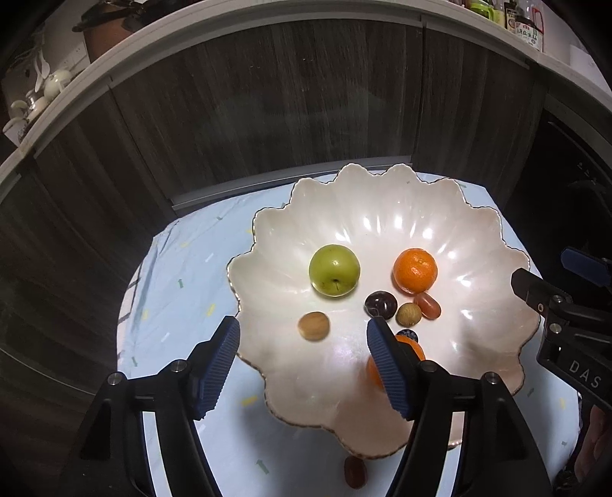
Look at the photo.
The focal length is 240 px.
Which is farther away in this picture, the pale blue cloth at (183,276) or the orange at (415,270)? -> the pale blue cloth
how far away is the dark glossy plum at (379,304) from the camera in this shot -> about 200mm
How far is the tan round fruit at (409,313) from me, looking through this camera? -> about 193mm
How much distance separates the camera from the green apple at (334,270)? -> about 205mm
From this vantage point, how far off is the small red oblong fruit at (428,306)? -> about 197mm
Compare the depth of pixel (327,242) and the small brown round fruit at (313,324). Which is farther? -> pixel (327,242)
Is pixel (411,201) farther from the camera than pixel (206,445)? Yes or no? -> yes
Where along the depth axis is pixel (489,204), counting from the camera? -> about 273mm
